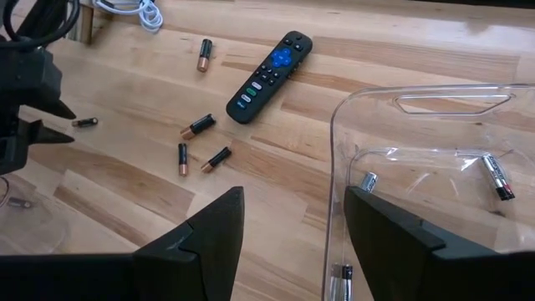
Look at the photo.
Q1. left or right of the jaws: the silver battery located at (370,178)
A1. right

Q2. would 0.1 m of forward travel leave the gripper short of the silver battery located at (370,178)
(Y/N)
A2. Y

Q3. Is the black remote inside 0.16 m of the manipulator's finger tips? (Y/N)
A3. N

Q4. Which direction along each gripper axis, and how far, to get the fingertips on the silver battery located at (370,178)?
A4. right: 0.093 m, down: 0.072 m, forward: 0.162 m

